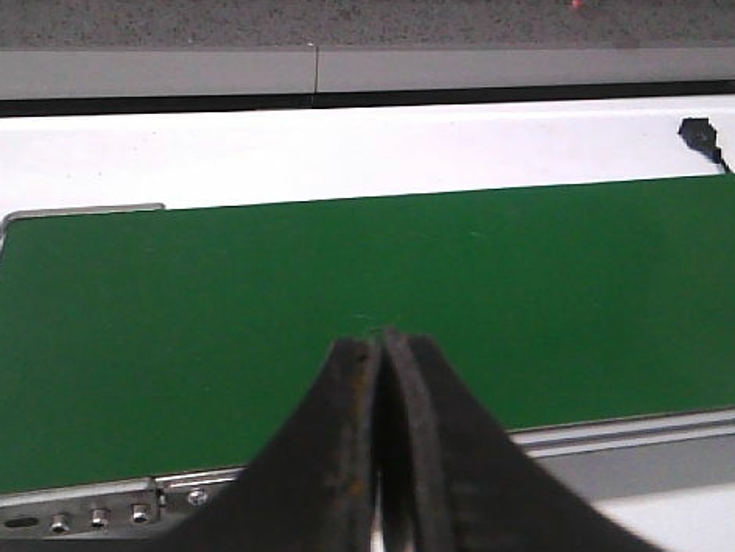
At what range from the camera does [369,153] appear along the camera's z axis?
0.551 m

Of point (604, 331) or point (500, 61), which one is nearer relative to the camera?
point (604, 331)

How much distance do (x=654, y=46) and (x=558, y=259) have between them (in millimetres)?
293

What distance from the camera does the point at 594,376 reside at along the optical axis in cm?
34.7

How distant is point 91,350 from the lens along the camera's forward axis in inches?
13.35

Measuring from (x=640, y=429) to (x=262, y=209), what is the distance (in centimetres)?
21.2

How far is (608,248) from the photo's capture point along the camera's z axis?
15.83 inches

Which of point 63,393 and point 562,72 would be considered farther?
point 562,72

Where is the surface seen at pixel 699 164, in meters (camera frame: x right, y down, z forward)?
(0.249, -0.083, 0.567)

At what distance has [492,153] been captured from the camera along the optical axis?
560 mm

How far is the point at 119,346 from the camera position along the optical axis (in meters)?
0.340

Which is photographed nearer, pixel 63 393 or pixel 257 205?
pixel 63 393

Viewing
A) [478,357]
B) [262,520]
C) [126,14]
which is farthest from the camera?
[126,14]

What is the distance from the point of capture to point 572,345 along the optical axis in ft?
1.172

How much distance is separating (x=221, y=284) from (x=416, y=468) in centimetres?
29.5

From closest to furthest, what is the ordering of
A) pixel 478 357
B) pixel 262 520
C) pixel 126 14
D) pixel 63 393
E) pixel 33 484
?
pixel 262 520, pixel 33 484, pixel 63 393, pixel 478 357, pixel 126 14

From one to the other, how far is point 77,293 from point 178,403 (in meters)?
0.079

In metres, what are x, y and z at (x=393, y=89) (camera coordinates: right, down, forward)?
(0.020, -0.146, 0.591)

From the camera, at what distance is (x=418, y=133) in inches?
22.52

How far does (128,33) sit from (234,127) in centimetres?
9.7

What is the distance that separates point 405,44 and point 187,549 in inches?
20.68

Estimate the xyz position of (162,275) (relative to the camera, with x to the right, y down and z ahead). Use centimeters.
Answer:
(-9.8, -0.1, 37.0)

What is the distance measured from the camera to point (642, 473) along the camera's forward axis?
15.50 inches
